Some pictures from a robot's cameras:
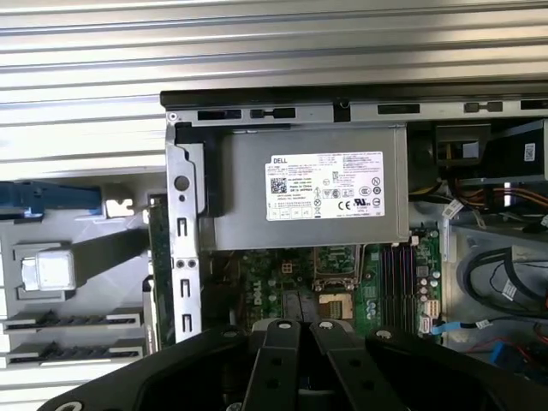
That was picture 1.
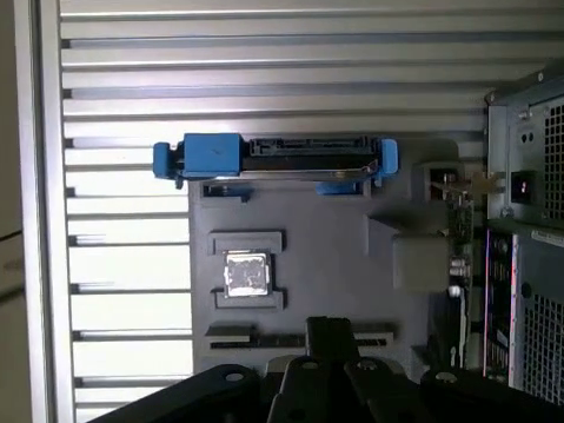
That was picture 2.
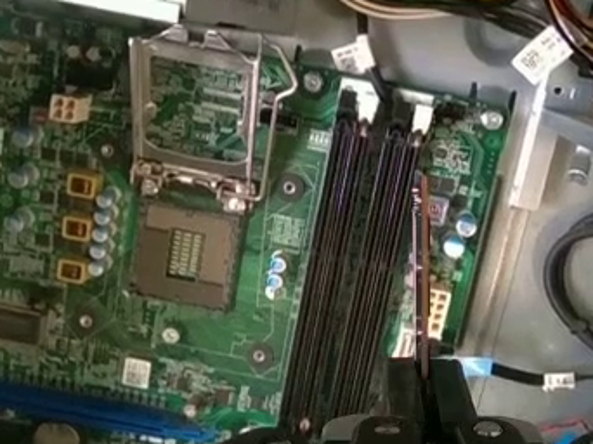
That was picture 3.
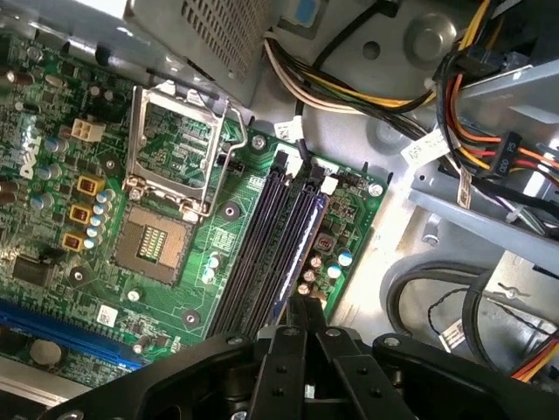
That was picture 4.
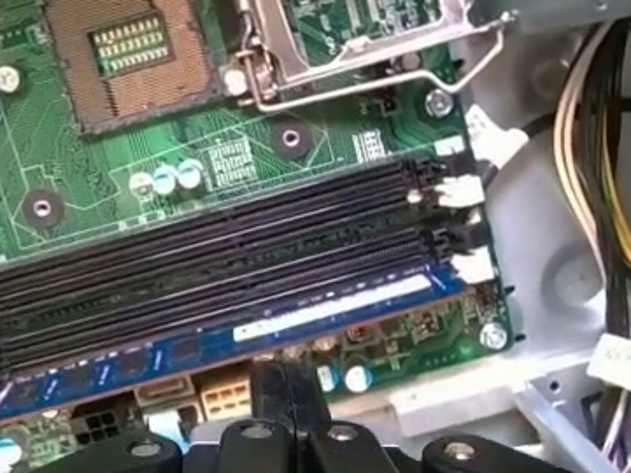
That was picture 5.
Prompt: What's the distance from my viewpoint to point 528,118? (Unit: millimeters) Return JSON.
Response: {"value_mm": 214}

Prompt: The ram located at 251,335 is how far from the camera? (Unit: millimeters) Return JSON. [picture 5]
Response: {"value_mm": 183}

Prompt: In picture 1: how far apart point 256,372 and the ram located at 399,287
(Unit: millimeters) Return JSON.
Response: {"value_mm": 316}

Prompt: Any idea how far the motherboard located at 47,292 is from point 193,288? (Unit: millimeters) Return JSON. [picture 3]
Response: {"value_mm": 63}

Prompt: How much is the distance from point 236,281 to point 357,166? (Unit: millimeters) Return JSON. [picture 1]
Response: {"value_mm": 179}

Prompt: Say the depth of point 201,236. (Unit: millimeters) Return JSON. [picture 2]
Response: {"value_mm": 369}

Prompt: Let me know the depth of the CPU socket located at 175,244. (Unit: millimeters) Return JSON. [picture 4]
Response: {"value_mm": 206}

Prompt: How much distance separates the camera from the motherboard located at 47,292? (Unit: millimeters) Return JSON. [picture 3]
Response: {"value_mm": 303}

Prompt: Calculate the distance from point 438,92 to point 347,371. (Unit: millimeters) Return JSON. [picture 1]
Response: {"value_mm": 189}

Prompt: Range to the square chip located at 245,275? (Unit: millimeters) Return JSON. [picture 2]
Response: {"value_mm": 360}

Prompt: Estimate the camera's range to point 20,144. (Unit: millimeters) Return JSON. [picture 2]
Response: {"value_mm": 374}

